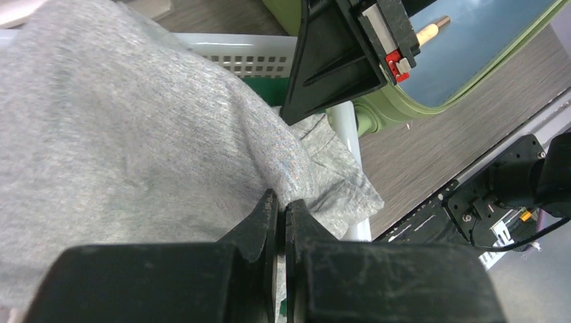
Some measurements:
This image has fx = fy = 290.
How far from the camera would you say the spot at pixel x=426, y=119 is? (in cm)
41.1

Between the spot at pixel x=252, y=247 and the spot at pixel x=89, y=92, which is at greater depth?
spot at pixel x=89, y=92

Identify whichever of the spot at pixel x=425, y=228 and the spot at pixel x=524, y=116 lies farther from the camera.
spot at pixel x=524, y=116

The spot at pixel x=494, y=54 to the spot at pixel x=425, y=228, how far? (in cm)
22.3

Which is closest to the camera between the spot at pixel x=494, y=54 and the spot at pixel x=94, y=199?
spot at pixel x=94, y=199

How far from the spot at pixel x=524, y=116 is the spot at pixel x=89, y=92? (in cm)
57.6

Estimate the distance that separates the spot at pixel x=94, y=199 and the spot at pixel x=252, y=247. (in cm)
18.3

